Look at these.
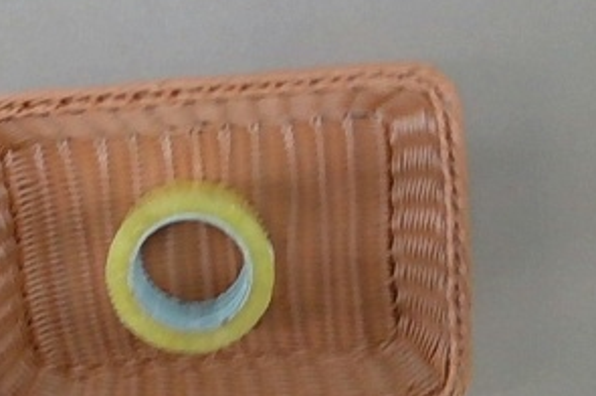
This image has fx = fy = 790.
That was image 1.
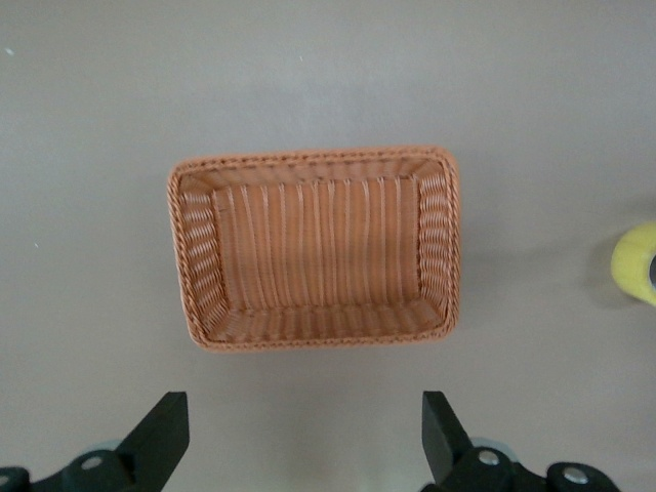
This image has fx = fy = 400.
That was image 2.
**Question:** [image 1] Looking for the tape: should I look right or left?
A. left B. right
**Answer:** A

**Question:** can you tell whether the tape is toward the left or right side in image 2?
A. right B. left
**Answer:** A

